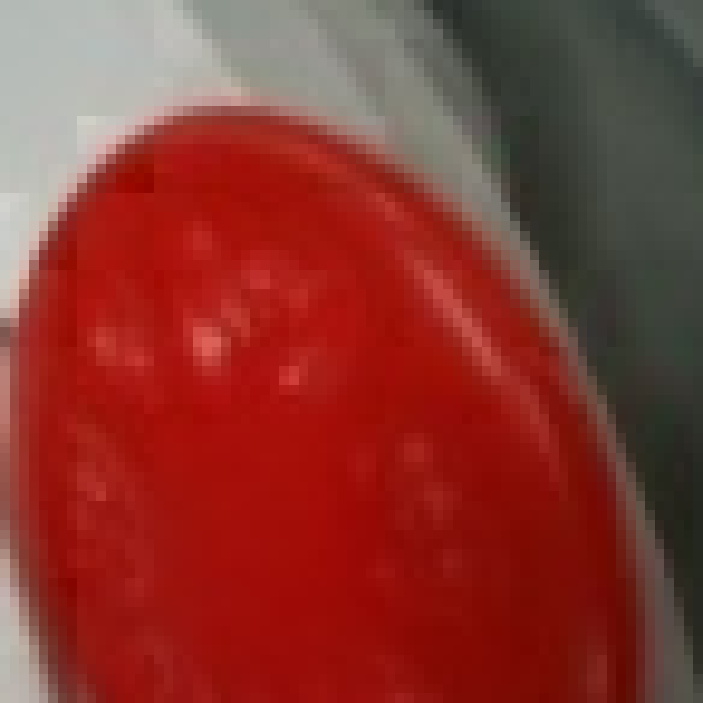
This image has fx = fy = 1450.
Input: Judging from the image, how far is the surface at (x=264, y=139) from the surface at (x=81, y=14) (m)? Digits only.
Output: 0.034
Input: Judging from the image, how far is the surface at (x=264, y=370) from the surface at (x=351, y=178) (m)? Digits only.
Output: 0.017
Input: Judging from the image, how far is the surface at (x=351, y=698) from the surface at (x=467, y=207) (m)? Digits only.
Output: 0.039
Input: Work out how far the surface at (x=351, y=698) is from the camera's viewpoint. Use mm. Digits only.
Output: 107
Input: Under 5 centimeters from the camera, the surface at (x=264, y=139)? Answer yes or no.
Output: no
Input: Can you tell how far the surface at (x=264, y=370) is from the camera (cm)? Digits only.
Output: 10.6
